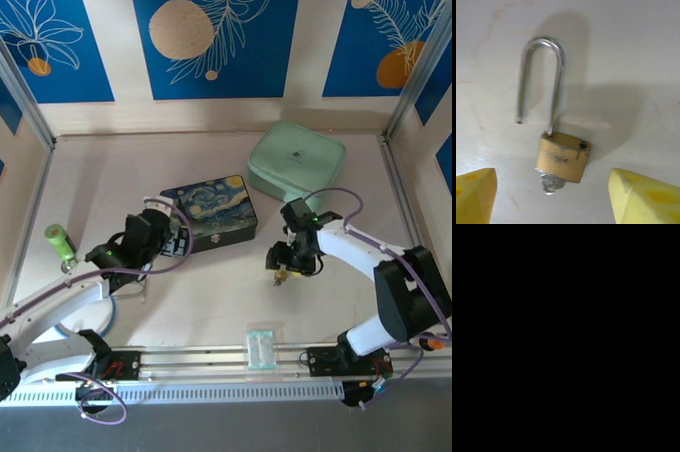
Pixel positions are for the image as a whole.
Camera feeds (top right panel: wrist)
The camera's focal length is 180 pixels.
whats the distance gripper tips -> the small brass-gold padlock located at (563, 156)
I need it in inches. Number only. 0.6
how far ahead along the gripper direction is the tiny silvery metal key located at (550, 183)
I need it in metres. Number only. 0.023
